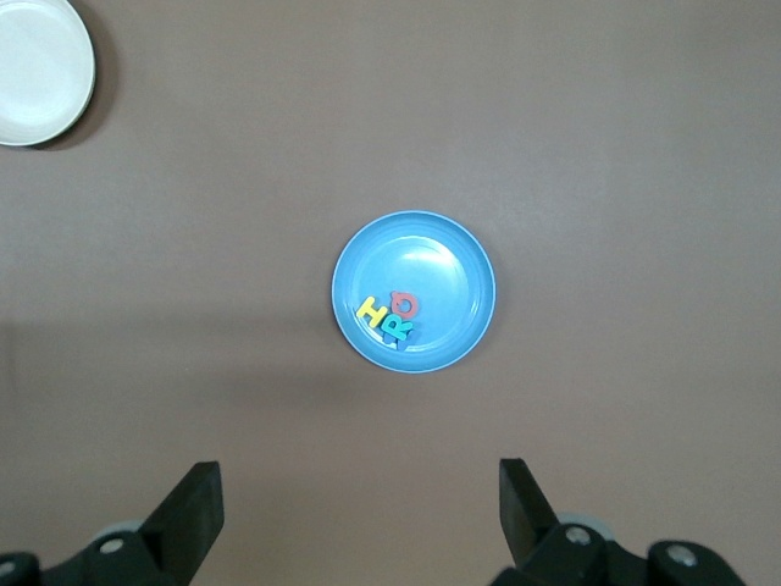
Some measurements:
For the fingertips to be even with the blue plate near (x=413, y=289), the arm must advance 43cm.
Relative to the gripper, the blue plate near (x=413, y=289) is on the right.
